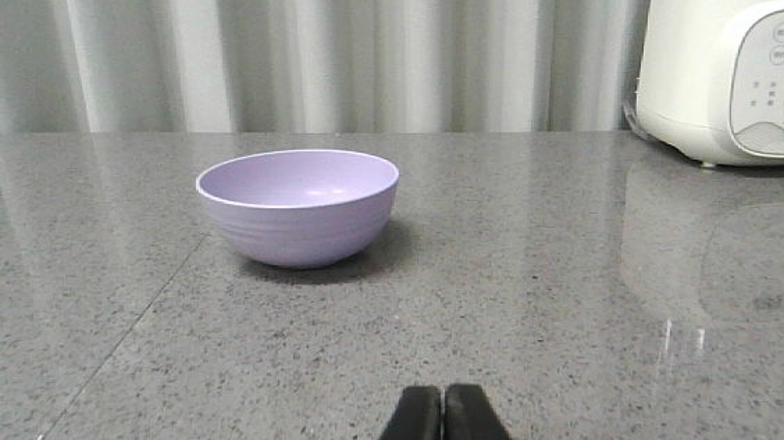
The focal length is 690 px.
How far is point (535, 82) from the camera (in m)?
0.83
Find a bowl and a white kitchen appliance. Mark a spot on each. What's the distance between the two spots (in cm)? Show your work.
Bowl: at (295, 208), depth ≈ 40.6 cm
White kitchen appliance: at (765, 71), depth ≈ 60.7 cm
Difference across the image ≈ 39.1 cm
Depth difference = 60.7 - 40.6 = 20.1 cm
Total distance = sqrt(difference across the image^2 + depth difference^2) = sqrt(39.1^2 + 20.1^2) = 44.0 cm
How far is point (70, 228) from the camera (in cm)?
53.7
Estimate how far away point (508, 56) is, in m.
0.82
